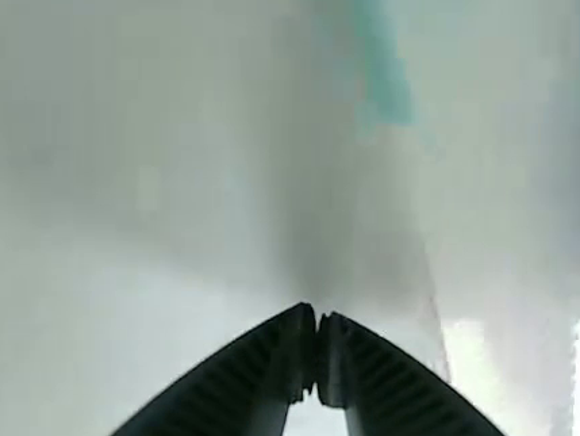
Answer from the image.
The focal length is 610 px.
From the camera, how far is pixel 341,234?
0.138 m.
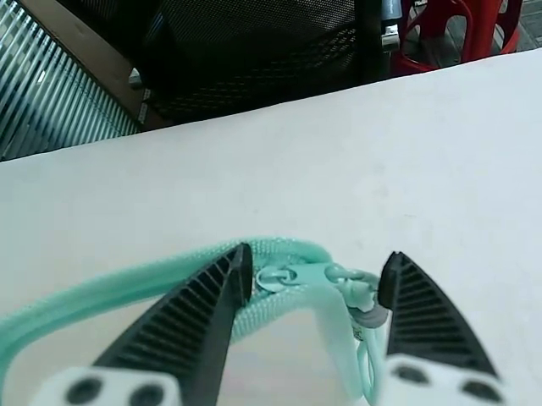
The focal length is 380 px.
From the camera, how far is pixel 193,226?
0.340 m.
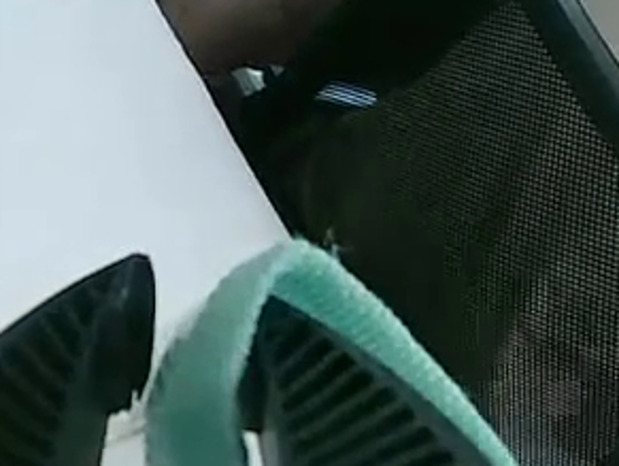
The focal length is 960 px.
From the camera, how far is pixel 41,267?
0.305 m.
